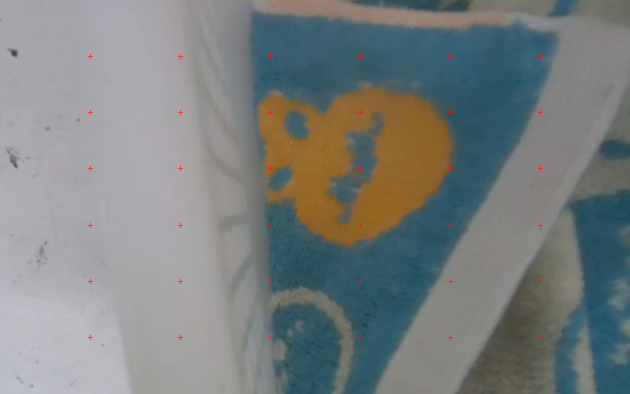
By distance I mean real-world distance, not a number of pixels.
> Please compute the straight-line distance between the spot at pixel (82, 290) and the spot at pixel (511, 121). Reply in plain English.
Straight-line distance, the spot at pixel (82, 290) to the spot at pixel (511, 121): 0.123 meters.
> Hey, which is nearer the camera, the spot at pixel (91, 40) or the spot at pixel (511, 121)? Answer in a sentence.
Between the spot at pixel (511, 121) and the spot at pixel (91, 40), the nearer to the camera turns out to be the spot at pixel (511, 121).
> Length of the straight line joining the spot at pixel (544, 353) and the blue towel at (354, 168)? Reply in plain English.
Straight-line distance, the spot at pixel (544, 353) to the blue towel at (354, 168): 0.058 meters.
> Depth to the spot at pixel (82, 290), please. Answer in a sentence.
The distance from the camera to the spot at pixel (82, 290) is 0.145 meters.
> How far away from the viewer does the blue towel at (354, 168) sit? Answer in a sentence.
The camera is separated from the blue towel at (354, 168) by 0.122 meters.
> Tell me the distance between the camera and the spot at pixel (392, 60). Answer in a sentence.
The spot at pixel (392, 60) is at a depth of 0.127 meters.
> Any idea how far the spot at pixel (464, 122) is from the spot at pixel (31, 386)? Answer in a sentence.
Measured in 3D, the distance from the spot at pixel (464, 122) to the spot at pixel (31, 386) is 0.142 meters.
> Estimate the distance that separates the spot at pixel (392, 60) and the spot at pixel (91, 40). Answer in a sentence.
The spot at pixel (392, 60) and the spot at pixel (91, 40) are 0.091 meters apart.
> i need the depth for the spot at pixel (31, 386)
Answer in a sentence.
From the lens, the spot at pixel (31, 386) is about 0.138 meters away.
